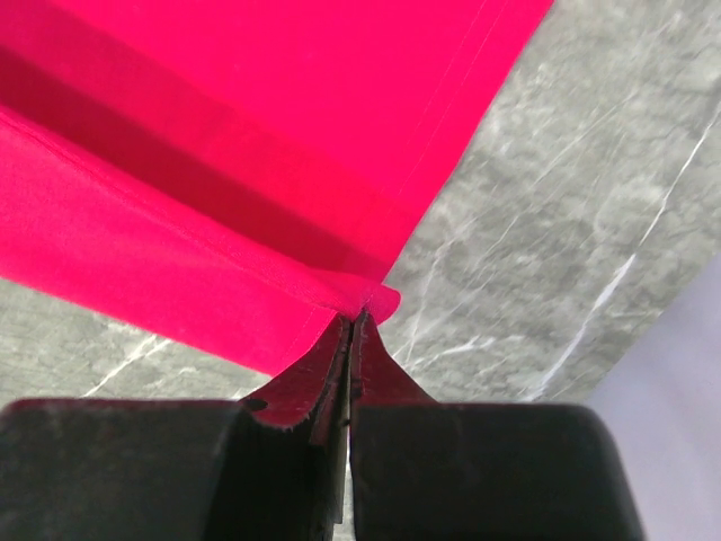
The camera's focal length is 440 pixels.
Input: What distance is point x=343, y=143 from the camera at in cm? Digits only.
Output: 16.6
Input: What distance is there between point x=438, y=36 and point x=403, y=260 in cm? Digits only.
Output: 9.0
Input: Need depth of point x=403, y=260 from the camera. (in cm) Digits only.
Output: 19.7
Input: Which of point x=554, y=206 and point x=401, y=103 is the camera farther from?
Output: point x=554, y=206
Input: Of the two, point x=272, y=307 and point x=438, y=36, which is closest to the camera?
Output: point x=438, y=36
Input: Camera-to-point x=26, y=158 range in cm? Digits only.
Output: 15.3
